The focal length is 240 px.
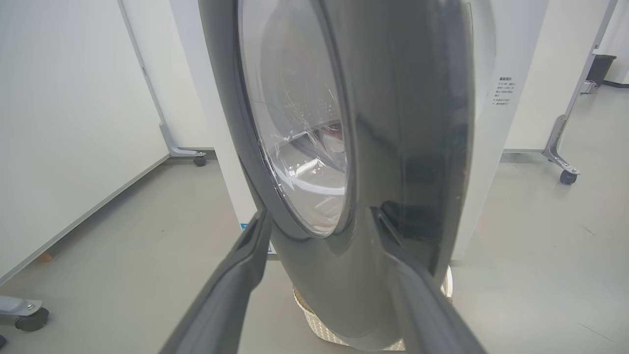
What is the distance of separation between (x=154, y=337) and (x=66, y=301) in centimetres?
32.0

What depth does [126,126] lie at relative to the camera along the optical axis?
993 millimetres

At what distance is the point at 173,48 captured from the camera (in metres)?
0.991

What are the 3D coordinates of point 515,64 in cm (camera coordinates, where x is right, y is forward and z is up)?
(31.9, 36.6, 19.7)

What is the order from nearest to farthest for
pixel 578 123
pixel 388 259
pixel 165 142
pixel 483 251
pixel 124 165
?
pixel 388 259 → pixel 483 251 → pixel 124 165 → pixel 165 142 → pixel 578 123

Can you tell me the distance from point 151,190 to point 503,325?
1.316 meters

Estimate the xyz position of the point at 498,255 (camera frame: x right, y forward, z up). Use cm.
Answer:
(51.3, 65.6, -18.9)

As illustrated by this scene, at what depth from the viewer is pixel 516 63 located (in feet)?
1.198

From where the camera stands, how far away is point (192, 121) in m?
1.175

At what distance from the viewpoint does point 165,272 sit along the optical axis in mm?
679

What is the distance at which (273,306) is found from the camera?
22.62 inches

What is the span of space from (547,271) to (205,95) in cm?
92.2

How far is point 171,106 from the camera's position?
113.9 centimetres

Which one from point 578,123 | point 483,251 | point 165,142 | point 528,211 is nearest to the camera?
point 483,251

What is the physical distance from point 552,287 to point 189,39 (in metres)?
0.958

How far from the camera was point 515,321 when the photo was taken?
501 millimetres

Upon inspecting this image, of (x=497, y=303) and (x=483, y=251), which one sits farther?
(x=483, y=251)

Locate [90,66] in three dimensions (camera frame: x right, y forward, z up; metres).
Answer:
(-0.809, 0.824, 0.442)

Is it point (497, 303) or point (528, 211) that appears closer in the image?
point (497, 303)

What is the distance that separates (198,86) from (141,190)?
877mm

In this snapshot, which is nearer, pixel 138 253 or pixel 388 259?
pixel 388 259

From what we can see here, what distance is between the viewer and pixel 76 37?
2.522 feet

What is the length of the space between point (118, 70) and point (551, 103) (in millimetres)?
1741
